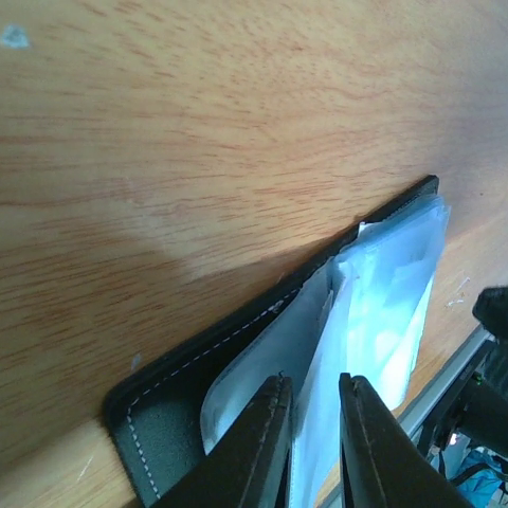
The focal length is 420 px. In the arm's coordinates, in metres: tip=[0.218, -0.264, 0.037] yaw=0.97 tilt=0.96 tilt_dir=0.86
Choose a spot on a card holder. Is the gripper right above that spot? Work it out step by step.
Card holder: pixel (151, 410)
Spot straight below the gripper: (247, 356)
Gap right in the picture ≈ -0.026 m
Gap up in the picture ≈ 0.002 m
Picture right, in the arm's axes = (cos(yaw), sin(yaw)) = (cos(0.97), sin(0.97)) = (0.565, 0.825)
Picture up, in the arm's axes = (-sin(yaw), cos(yaw)) = (-0.825, 0.565)
Move = gap right × picture right + gap up × picture up = -0.026 × (0.565, 0.825) + 0.002 × (-0.825, 0.565) = (-0.016, -0.020) m
Goal = tip + move = (0.218, -0.264) + (-0.016, -0.020) = (0.202, -0.284) m
Distance to move = √((-0.016)² + (-0.020)²) = 0.026 m
Lined up (within 0.02 m)? 0.026 ≥ 0.02, so no
